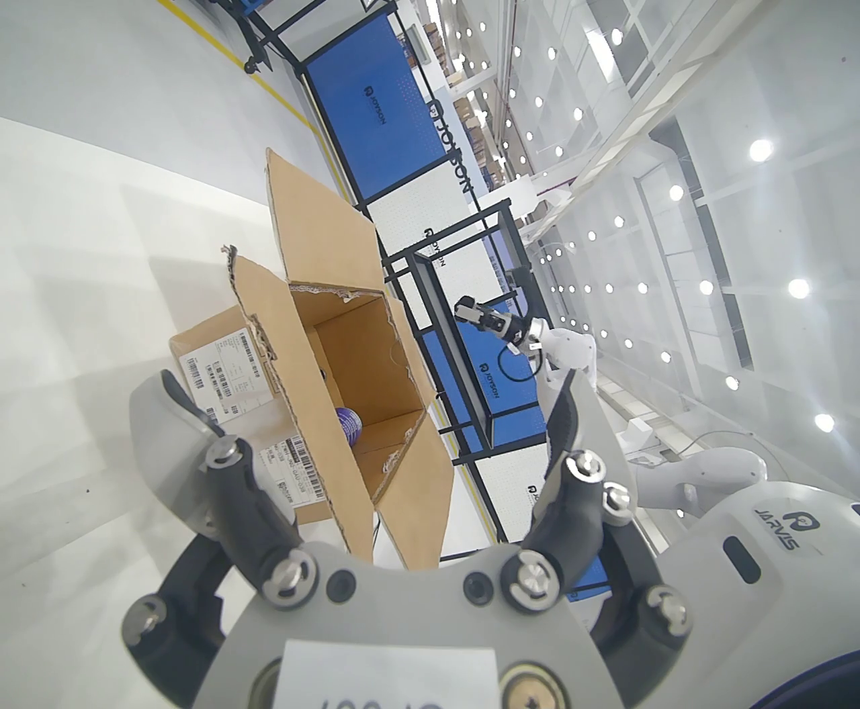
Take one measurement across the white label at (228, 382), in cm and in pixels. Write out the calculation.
Real size ≈ 7.6 cm
Edge pixels: (211, 343), (242, 413)
Apparent size = √((242 − 211)² + (413 − 343)²) = 77 px
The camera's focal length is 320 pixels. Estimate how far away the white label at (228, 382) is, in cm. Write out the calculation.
Distance from the camera = focal length × real size ÷ apparent size = 320 × 7.6 ÷ 77 = 31.6 cm
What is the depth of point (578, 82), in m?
4.096
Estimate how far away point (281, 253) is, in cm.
29.1
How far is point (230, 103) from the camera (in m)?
1.807
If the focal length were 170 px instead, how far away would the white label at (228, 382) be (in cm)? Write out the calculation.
Distance from the camera = focal length × real size ÷ apparent size = 170 × 7.6 ÷ 77 = 16.8 cm
